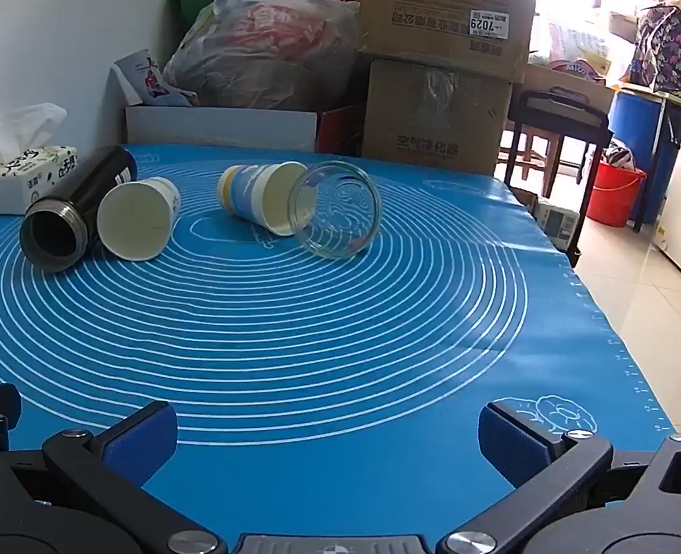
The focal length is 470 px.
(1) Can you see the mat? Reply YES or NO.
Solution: YES.
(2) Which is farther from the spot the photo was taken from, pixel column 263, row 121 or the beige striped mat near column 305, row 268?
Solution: Beige striped mat not found.
